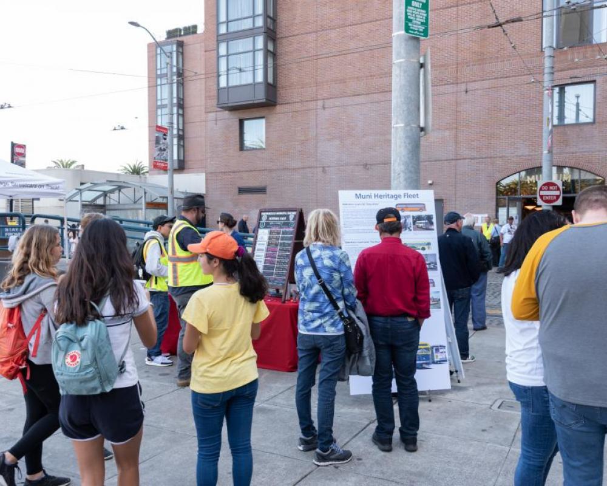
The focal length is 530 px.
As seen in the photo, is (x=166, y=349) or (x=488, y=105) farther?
(x=488, y=105)

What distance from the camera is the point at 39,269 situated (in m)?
3.27

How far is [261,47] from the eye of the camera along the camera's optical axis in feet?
83.0

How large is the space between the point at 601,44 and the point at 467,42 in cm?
479

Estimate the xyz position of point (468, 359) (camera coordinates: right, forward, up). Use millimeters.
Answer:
(2042, 6547, -1440)

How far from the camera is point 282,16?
25.7 m

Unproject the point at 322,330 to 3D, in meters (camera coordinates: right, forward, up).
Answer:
(0.14, 3.84, -0.63)

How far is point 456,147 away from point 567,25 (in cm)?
577

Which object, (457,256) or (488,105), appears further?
(488,105)

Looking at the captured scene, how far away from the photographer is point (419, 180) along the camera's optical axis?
253 inches

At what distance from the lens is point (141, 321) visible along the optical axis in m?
2.81

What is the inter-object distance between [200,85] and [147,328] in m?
40.5

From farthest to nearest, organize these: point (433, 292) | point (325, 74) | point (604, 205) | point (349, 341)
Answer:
point (325, 74) → point (433, 292) → point (349, 341) → point (604, 205)

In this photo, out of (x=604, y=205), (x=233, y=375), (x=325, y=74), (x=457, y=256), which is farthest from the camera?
(x=325, y=74)

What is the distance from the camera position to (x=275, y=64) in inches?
1018

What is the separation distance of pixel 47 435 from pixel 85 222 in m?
2.36

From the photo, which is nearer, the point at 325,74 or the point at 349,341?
the point at 349,341

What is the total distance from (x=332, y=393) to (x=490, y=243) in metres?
15.7

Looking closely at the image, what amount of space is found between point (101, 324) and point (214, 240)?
0.73 meters

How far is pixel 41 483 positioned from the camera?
3.47m

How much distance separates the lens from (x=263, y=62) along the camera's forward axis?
25344mm

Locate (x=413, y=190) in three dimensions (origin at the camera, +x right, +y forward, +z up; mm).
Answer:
(1144, 5516, 548)

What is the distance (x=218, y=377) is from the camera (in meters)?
2.88
